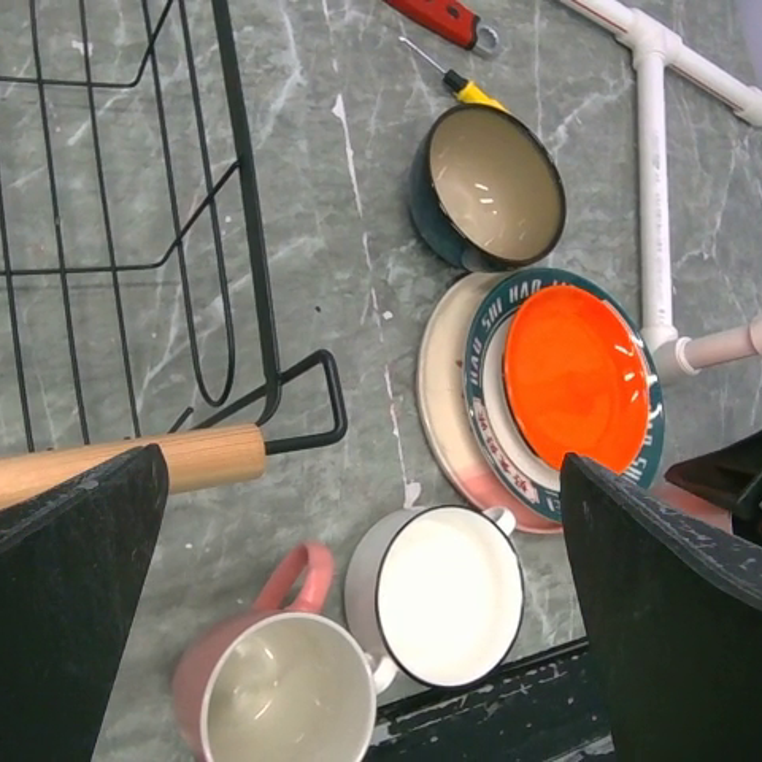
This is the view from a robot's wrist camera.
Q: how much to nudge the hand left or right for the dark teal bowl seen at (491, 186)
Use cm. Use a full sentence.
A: In the left-right direction, the dark teal bowl seen at (491, 186) is displaced from the claw by 8.1cm right.
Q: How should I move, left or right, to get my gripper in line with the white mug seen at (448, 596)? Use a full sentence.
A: For alignment with the white mug seen at (448, 596), the direction of travel is right.
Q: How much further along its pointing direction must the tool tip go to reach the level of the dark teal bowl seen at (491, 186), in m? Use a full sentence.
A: The along-axis distance from the fingertips to the dark teal bowl seen at (491, 186) works out to 0.369m.
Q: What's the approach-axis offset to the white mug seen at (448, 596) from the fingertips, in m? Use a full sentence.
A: Counting only the direction the gripper points, the white mug seen at (448, 596) is ahead of the jaw tips by 0.088m.
